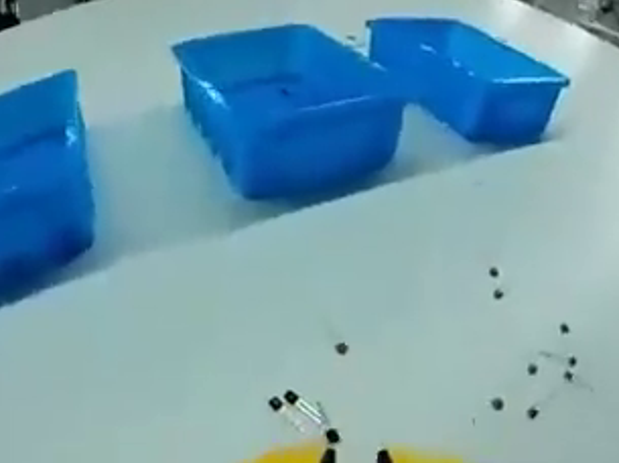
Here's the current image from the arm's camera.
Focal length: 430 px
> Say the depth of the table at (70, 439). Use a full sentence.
The z-distance from the camera to the table at (70, 439) is 14.0 centimeters.
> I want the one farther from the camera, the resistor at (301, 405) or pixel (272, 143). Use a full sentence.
Seen from the camera, of the resistor at (301, 405) and pixel (272, 143) the further one is pixel (272, 143).
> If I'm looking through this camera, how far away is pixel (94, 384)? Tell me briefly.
The camera sees pixel (94, 384) at a depth of 16.0 centimeters.
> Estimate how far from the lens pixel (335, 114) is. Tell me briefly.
The range from the camera to pixel (335, 114) is 23.4 centimeters.
